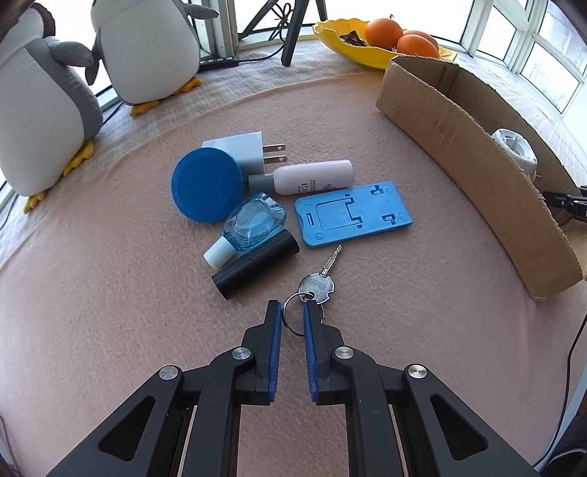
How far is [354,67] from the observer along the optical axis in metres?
0.28

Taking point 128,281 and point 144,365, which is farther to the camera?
point 128,281

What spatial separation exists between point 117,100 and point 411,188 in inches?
16.33

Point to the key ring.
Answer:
[290,315]

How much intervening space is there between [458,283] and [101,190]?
12.35 inches

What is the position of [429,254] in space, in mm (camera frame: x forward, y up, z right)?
(146, -10, 94)

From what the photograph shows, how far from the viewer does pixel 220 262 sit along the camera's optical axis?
134mm

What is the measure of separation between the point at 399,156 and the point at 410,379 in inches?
7.09

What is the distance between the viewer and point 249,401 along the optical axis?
6.3cm

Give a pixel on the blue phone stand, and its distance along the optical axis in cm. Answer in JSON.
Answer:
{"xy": [352, 213], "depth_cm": 15.2}

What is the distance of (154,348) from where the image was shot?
11.6cm

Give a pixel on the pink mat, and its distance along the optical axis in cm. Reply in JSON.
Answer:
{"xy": [104, 298], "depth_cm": 12.7}

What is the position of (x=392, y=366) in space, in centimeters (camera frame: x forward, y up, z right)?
(11.4, -7.3, 5.8)

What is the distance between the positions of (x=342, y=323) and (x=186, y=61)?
1.057ft

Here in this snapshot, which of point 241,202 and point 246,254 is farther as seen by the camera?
point 241,202

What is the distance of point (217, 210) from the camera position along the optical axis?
0.477 ft

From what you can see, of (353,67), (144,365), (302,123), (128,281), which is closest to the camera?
(144,365)

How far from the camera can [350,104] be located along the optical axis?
0.725 feet

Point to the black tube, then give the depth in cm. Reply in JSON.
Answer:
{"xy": [256, 264], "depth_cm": 12.6}

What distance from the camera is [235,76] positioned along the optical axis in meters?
0.26

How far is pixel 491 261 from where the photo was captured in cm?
14.3
